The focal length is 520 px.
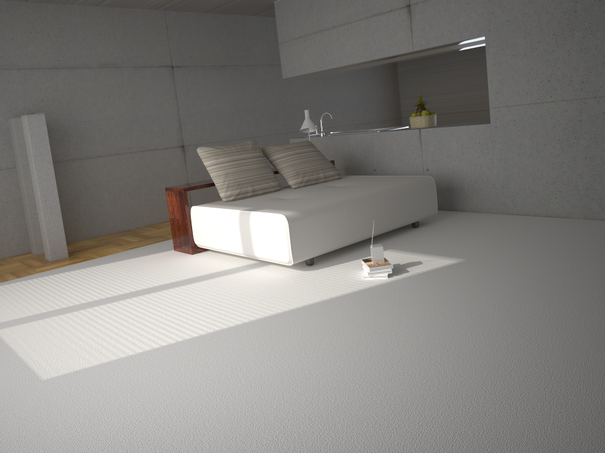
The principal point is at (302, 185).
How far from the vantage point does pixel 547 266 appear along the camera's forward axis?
12.7 ft

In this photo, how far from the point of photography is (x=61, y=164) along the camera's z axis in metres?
6.91

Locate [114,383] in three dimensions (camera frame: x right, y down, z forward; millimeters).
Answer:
(-998, 1057, 2780)

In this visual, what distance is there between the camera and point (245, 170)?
222 inches

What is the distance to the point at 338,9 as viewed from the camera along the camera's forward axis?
714 centimetres

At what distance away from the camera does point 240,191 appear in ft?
18.1

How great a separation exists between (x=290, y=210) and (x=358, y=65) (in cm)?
358

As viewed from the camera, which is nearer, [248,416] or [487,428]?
[487,428]

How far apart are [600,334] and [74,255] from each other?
17.9 ft

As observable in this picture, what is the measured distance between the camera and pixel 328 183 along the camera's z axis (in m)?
6.13

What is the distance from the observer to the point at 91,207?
23.6 ft

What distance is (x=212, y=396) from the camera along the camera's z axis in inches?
99.5

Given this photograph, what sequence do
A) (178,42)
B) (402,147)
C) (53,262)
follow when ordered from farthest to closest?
(178,42) → (402,147) → (53,262)

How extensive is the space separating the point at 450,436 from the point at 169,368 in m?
1.56

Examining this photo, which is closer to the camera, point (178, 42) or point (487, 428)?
point (487, 428)

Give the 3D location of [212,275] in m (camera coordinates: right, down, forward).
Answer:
(-0.80, 0.81, 4.66)

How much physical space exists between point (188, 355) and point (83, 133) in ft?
16.3

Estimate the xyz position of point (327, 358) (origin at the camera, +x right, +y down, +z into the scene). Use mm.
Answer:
(131, 929, 2792)

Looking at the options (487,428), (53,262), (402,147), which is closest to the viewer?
(487,428)

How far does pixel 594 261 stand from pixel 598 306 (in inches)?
36.9

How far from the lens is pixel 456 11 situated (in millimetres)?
5854

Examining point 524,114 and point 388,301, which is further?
point 524,114

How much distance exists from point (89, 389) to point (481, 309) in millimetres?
2294
